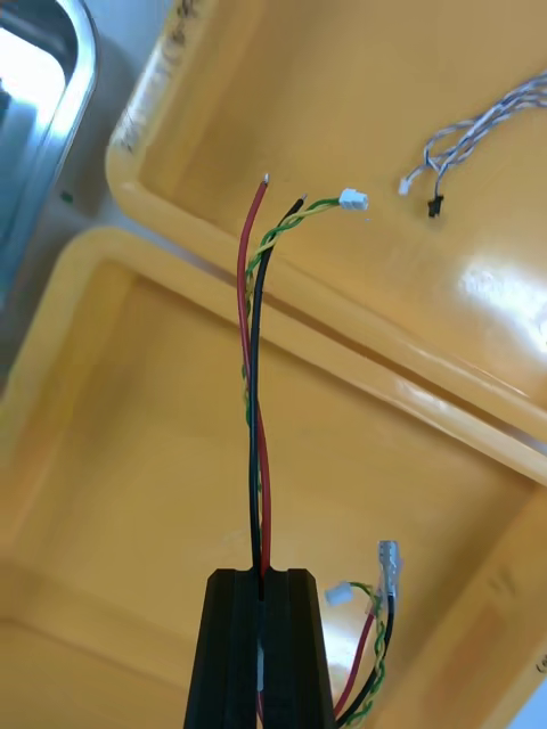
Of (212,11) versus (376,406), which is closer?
(212,11)

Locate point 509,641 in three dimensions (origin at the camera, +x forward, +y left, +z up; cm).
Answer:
(27.6, -15.3, -17.3)

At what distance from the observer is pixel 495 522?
1.021 feet

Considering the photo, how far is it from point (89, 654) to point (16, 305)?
250mm

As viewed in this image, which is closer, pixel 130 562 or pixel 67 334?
pixel 67 334

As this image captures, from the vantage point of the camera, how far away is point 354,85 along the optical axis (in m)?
0.254

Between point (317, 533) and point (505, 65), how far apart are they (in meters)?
0.310

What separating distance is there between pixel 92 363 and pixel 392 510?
221mm

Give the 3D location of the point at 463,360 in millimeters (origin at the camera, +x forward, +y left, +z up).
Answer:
(289, -128, 2)

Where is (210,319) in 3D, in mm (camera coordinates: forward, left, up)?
(280, 33, 28)

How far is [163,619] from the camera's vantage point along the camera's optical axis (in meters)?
0.319

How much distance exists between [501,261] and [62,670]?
399mm

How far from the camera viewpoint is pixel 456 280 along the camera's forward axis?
0.278 m

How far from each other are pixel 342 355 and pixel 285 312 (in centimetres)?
3.5

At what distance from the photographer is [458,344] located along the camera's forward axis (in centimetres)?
28.6

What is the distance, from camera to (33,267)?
272mm

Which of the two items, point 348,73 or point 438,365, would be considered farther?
point 348,73

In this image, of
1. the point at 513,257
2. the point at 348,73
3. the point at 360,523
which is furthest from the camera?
the point at 360,523

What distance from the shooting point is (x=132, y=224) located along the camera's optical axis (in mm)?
272

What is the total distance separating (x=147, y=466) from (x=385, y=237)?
210mm

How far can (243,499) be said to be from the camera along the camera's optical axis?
0.303 metres

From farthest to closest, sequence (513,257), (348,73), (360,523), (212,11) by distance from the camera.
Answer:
1. (360,523)
2. (513,257)
3. (348,73)
4. (212,11)

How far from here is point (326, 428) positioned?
0.969 ft
